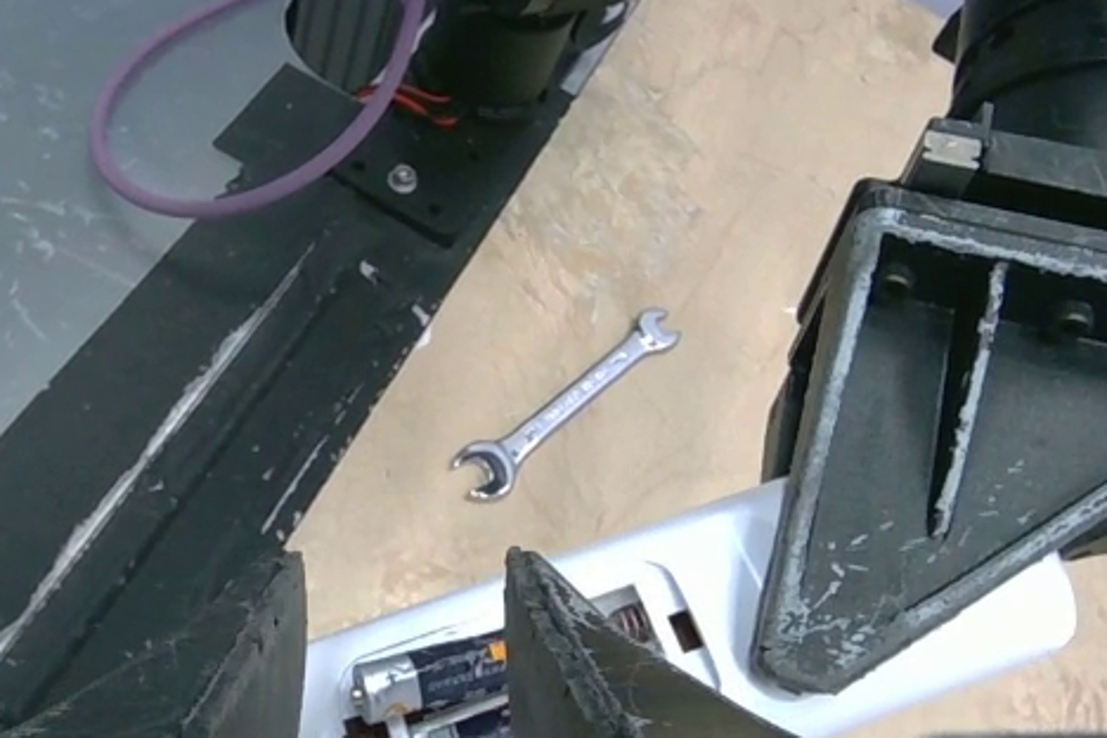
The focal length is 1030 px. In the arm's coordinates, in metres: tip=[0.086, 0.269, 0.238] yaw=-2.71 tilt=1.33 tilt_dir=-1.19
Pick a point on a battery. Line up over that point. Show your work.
Battery: pixel (431, 677)
Going straight down, the gripper lands at: (368, 633)
Error right in the picture ≈ 0.011 m
Error up in the picture ≈ -0.007 m
Picture right, in the arm's axes = (cos(yaw), sin(yaw)) = (cos(-2.71), sin(-2.71)) = (-0.908, -0.418)
Picture up, in the arm's axes = (-sin(yaw), cos(yaw)) = (0.418, -0.908)
Move = error right * picture right + error up * picture up = 0.011 * (-0.908, -0.418) + (-0.007) * (0.418, -0.908) = (-0.013, 0.002) m
Target = tip + move = (0.086, 0.269) + (-0.013, 0.002) = (0.073, 0.271) m
Distance to move = sqrt((-0.013)^2 + 0.002^2) = 0.013 m
Lined up before moving (within 0.02 m)? 0.013 < 0.02, so yes
